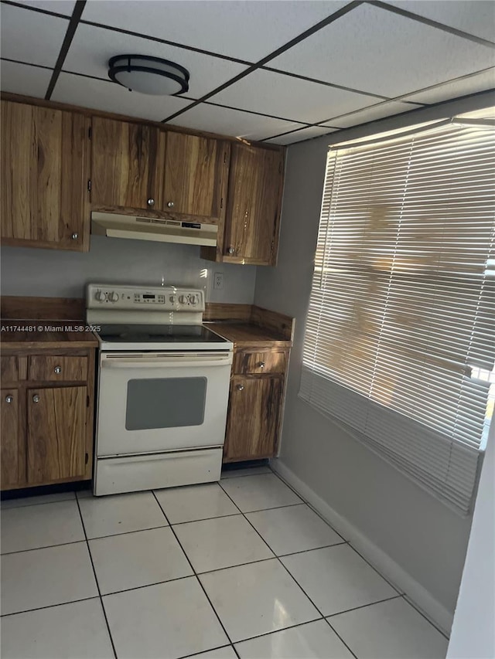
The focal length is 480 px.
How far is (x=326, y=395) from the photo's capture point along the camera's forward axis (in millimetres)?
2779

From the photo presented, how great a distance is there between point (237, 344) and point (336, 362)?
62 cm

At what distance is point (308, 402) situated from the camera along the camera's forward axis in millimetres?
2965

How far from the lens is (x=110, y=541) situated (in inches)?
93.6

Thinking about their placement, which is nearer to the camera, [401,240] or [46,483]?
[401,240]

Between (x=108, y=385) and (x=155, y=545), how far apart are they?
868mm

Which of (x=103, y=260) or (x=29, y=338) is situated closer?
(x=29, y=338)

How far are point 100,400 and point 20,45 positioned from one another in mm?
1689

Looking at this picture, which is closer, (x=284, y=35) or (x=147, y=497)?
(x=284, y=35)

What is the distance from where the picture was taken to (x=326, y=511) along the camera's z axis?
2773 mm

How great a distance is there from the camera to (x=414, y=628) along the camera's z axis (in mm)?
2010

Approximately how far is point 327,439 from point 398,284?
40.9 inches

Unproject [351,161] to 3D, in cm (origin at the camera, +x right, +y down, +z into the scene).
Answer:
(57, -92, 262)

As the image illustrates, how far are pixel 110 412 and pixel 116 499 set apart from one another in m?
0.52

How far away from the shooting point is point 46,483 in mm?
2654

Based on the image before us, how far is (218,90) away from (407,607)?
2.42 metres

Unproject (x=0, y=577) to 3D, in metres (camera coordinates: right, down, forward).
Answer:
(-1.06, 1.06, 2.06)

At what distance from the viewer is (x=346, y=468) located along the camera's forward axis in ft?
8.61

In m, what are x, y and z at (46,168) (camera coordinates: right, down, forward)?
(-1.10, -0.88, 2.63)

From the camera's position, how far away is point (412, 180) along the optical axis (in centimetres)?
219

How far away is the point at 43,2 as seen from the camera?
141 centimetres

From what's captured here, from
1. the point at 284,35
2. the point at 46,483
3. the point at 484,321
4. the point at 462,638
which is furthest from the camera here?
the point at 46,483

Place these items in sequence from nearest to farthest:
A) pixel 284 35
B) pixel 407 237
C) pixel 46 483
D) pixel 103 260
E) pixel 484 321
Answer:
1. pixel 284 35
2. pixel 484 321
3. pixel 407 237
4. pixel 46 483
5. pixel 103 260
